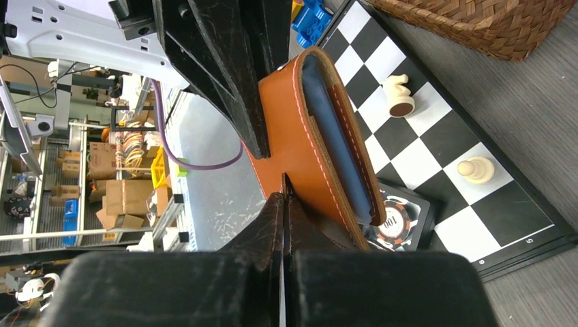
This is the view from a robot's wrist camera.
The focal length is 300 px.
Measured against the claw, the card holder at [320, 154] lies right.
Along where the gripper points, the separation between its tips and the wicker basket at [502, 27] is 0.11 metres.
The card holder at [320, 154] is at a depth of 0.11 metres.
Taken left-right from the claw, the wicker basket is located 0.14 metres to the right.
